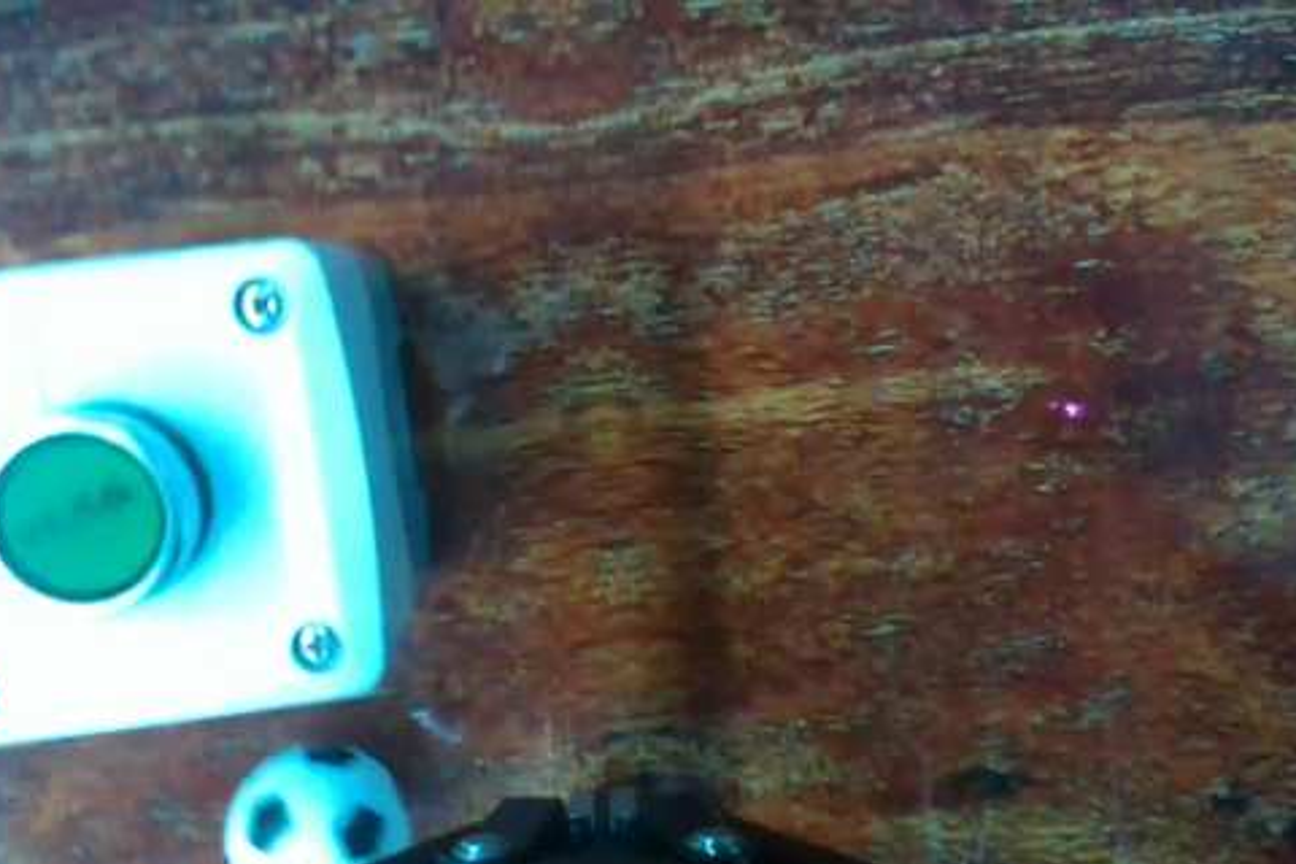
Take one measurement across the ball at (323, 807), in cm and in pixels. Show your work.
Real span ≈ 3.7 cm
Opposite edges: (225, 847), (393, 780)
Span in pixels = √((393 - 225)² + (847 - 780)²) = 181 px
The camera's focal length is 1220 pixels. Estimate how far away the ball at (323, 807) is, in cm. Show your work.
Depth = focal length · real span / span in pixels = 1220 · 3.7 / 181 = 24.9 cm
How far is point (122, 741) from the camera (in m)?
0.263
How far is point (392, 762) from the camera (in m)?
0.267
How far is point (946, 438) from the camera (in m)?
0.262
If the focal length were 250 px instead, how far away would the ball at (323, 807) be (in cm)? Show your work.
Depth = focal length · real span / span in pixels = 250 · 3.7 / 181 = 5.1 cm
